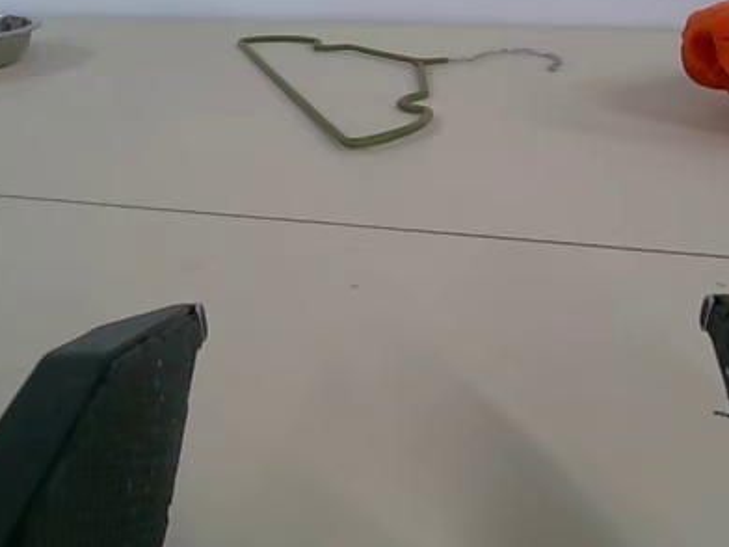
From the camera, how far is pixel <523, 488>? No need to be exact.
14 centimetres

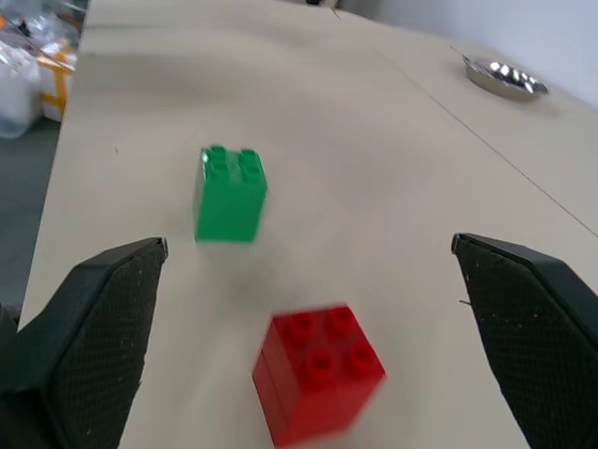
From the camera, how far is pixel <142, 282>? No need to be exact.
9 centimetres

